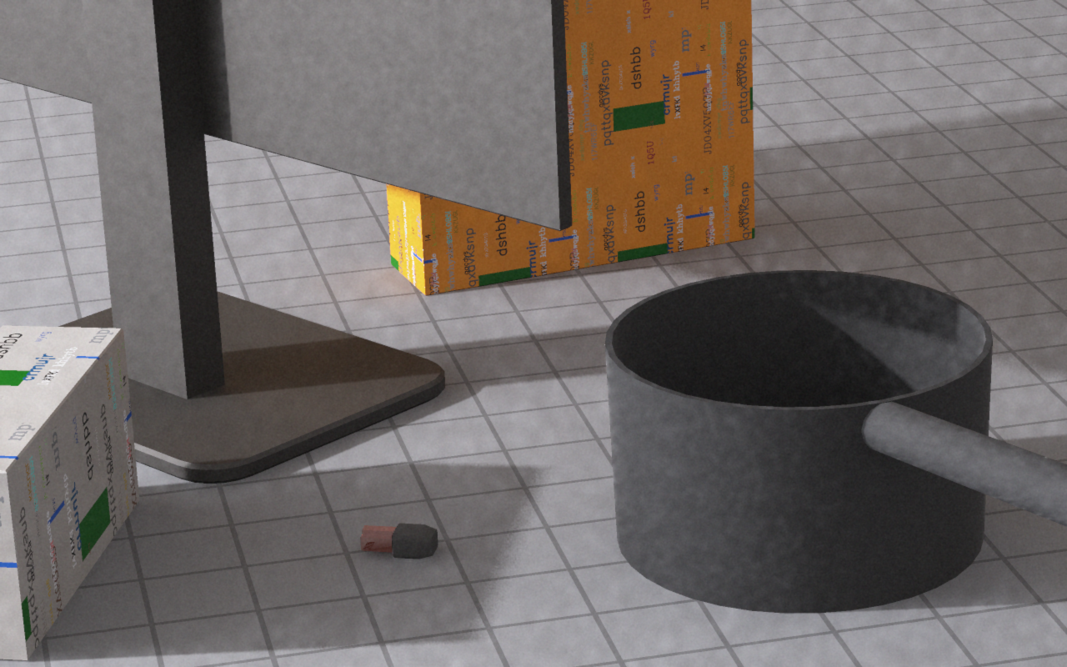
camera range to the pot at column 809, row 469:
1.26 metres
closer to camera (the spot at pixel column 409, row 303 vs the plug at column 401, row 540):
The plug at column 401, row 540
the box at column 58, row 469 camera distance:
1.31 metres
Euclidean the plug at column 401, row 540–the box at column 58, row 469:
0.16 metres
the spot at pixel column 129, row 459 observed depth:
1.41 metres
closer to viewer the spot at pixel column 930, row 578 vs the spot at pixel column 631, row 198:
The spot at pixel column 930, row 578
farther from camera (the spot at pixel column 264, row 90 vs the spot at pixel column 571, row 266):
The spot at pixel column 571, row 266
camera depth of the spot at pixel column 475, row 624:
1.29 metres
